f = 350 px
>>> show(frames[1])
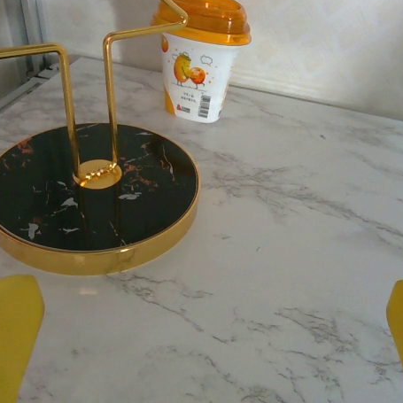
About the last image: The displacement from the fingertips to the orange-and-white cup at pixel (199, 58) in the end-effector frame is 1.7 centimeters to the left, 1.9 centimeters up and 27.7 centimeters forward.
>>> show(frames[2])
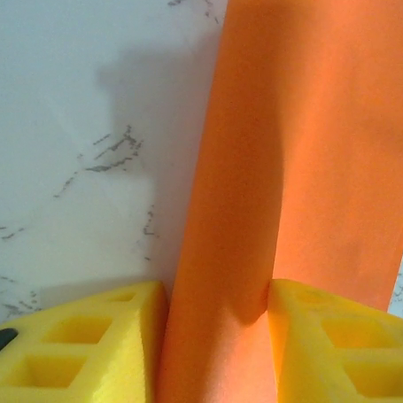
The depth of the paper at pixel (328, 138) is 9.9 centimeters.
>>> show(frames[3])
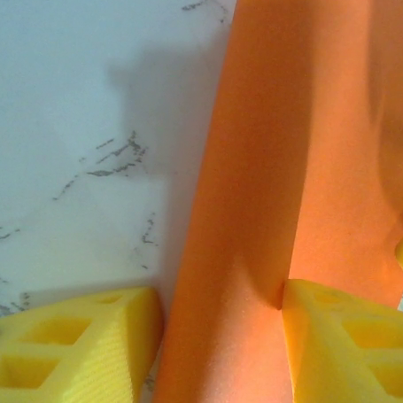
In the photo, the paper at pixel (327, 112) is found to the right of the gripper.
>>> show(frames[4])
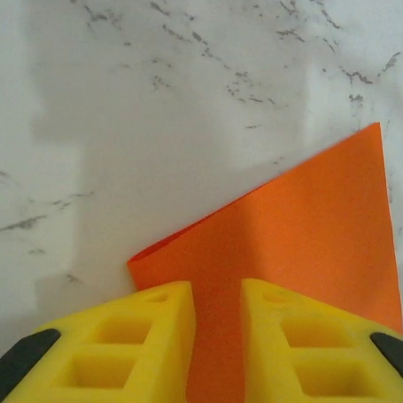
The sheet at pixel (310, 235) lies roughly 3.8 centimeters from the fingertips.
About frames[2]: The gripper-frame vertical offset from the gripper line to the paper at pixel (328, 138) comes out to 3.7 centimeters up.
